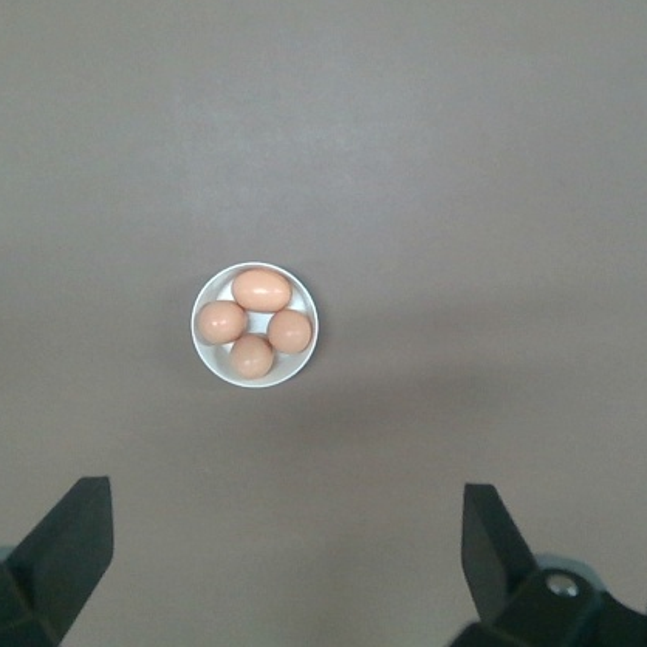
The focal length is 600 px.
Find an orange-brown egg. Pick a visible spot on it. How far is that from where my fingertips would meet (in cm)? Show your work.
Where the fingertips would meet: pixel (292, 495), depth ≈ 16.4 cm
Orange-brown egg: pixel (251, 353), depth ≈ 56.3 cm
Forward = object depth − fingertip depth = 56.3 − 16.4 = 39.9 cm
Right of the fingertips ≈ -6.5 cm
Down from the fingertips ≈ 1.1 cm
Distance = √(forward² + right² + down²) = √(39.9² + (-6.5)² + 1.1²) = 40.4 cm
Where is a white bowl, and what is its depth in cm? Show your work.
Pixel: (215, 290)
Edges: (226, 268), (282, 381)
Size in pixels = √((282 − 226)² + (381 − 268)²) = 126 px
Physical size ≈ 12.1 cm
Distance from the camera = focal length × physical size ÷ size in pixels = 600 × 12.1 ÷ 126 = 57.6 cm
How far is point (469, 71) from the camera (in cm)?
58.4
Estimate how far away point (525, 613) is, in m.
0.098
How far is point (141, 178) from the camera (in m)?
0.597
